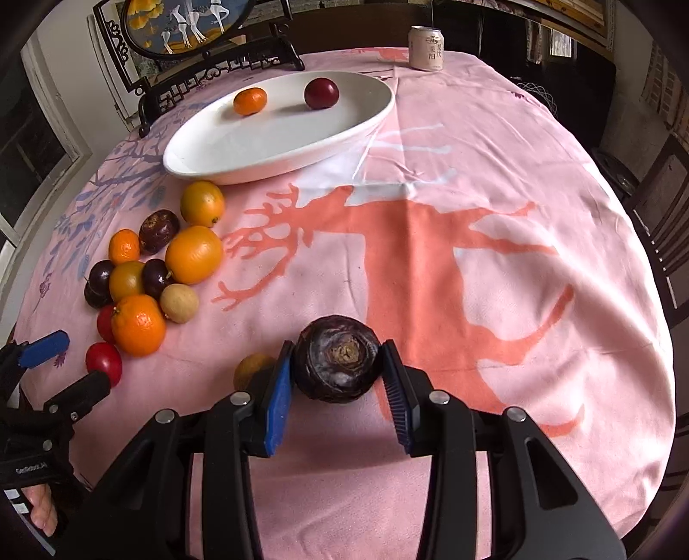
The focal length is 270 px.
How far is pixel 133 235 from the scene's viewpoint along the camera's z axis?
175 millimetres

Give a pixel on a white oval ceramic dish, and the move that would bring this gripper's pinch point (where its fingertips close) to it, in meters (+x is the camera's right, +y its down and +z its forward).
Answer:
[276,142], offset (-0.067, -0.176, 0.107)

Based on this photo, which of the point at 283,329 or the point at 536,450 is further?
the point at 283,329

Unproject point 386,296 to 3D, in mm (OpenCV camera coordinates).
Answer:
(25, 8, 143)

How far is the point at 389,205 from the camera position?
174 millimetres

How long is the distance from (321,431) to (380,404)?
3.1cm

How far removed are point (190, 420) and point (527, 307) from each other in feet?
0.554

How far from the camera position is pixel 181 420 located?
0.066 meters

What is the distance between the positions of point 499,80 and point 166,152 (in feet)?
1.742

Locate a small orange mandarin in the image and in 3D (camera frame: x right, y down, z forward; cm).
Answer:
(250, 101), at (-11.4, -22.6, 26.4)

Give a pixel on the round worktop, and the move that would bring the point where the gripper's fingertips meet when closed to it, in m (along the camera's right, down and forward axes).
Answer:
[495, 267], offset (0.091, -0.045, 0.009)

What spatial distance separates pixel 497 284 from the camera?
134 mm

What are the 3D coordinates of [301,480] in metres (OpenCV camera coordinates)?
(-0.018, 0.091, 0.095)

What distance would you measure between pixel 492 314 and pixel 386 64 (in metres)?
0.497

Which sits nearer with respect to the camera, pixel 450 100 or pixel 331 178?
pixel 331 178

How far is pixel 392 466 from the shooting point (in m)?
0.094

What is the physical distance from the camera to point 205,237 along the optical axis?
0.498ft

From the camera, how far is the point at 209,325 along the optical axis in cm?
14.8

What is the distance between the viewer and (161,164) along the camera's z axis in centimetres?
27.7

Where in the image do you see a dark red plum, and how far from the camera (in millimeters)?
[321, 93], 241 millimeters

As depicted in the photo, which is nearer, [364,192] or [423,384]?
[423,384]
